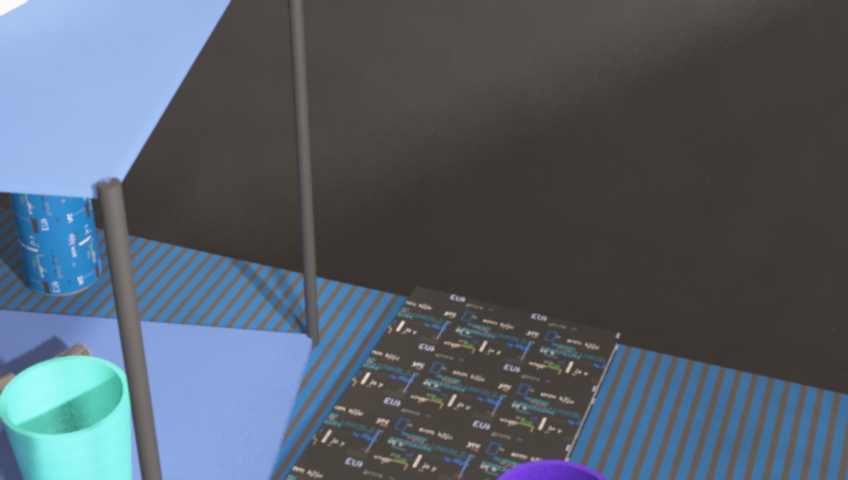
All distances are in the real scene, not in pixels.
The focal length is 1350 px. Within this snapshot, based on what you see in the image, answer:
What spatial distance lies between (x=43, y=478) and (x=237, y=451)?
14.7 centimetres

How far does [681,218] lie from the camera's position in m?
1.21

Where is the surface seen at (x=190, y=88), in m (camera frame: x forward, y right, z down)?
(1.326, -0.229, -0.149)

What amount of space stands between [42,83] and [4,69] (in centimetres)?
2.2

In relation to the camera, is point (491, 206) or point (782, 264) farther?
point (491, 206)

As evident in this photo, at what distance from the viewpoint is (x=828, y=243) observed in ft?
3.84

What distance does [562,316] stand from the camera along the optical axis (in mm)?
1313

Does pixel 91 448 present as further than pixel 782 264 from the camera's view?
No

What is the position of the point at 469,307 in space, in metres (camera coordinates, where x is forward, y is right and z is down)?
(0.928, 0.031, 0.046)

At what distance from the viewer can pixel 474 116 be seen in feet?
4.03

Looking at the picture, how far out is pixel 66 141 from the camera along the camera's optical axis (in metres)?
0.51

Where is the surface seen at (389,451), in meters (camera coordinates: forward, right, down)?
(0.808, -0.021, 0.126)

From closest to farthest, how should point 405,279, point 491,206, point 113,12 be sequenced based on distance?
point 113,12
point 491,206
point 405,279

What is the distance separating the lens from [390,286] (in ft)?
4.49

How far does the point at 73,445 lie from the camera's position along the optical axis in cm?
67.7

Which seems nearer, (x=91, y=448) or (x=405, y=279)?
(x=91, y=448)

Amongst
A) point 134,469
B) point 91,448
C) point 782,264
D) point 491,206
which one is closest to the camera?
point 91,448

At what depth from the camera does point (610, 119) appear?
1.18m

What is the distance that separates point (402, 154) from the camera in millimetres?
1279

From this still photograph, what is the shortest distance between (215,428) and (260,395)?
0.131 ft

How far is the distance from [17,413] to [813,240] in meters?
0.73

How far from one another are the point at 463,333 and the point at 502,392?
6.5 centimetres

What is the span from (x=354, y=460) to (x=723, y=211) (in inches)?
20.38
